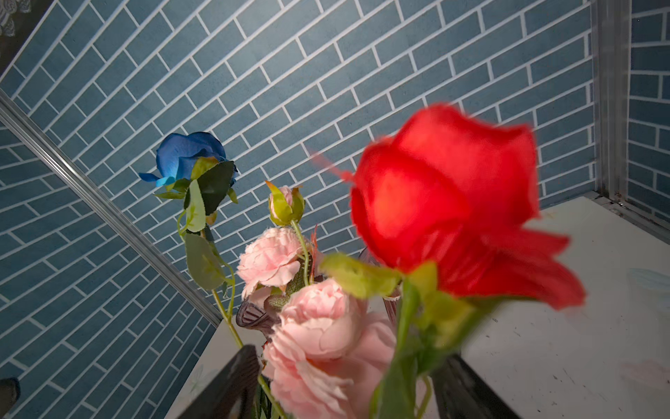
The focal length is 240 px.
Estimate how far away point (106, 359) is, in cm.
60.1
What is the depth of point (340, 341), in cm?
10.4
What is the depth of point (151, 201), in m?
0.696
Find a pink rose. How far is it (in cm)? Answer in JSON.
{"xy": [268, 266], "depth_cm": 18.5}
